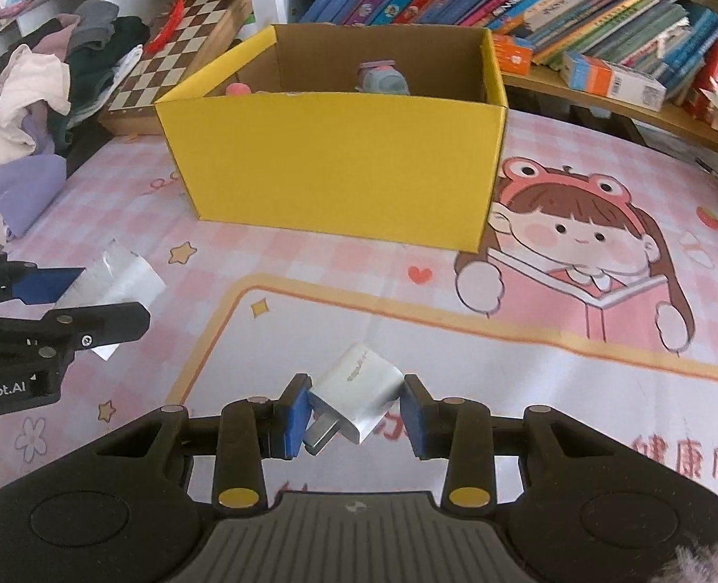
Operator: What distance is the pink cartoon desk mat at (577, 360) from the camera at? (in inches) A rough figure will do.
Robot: 9 inches
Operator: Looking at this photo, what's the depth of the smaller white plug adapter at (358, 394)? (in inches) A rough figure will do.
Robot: 5 inches
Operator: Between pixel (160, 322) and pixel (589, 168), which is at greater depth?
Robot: pixel (589, 168)
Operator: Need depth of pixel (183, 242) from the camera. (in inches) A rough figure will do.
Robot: 12 inches
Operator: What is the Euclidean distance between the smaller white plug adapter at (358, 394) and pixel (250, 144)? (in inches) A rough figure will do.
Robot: 8 inches
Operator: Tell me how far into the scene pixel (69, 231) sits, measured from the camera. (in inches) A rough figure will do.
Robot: 13 inches
